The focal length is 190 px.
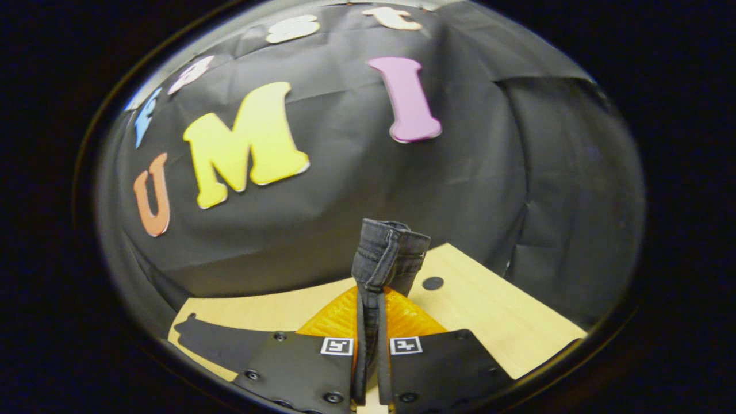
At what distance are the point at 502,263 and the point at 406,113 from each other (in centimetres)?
86.1

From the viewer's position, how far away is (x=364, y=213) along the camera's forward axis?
1.588 ft

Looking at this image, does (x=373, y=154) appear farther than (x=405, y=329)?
Yes

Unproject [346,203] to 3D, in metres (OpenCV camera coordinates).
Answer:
(-0.057, -0.024, 0.460)

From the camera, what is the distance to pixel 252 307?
42.9 centimetres

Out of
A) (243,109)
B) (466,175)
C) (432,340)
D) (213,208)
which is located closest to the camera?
(432,340)

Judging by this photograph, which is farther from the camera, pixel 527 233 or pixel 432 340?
pixel 527 233

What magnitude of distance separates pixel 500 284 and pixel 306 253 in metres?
0.510

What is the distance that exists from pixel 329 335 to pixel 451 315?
34.0 centimetres

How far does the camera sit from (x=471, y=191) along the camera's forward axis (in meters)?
0.563

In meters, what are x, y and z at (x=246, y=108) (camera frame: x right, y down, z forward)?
(-0.332, -0.318, 0.339)

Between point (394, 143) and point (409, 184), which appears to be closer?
point (394, 143)

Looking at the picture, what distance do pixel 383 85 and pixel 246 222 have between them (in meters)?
0.559

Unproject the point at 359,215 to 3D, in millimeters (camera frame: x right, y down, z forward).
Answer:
(-26, 11, 482)

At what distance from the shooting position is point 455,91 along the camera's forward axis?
1.455 feet

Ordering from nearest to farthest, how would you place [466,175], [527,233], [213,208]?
[213,208] < [466,175] < [527,233]

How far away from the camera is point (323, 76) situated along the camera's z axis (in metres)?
0.363

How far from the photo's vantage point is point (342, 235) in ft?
1.602

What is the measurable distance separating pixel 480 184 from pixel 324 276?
0.625 m

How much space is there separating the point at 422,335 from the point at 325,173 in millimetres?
420

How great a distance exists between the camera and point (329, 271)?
518 mm

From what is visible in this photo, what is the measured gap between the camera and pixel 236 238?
41.4 cm

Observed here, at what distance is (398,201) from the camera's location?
504 mm
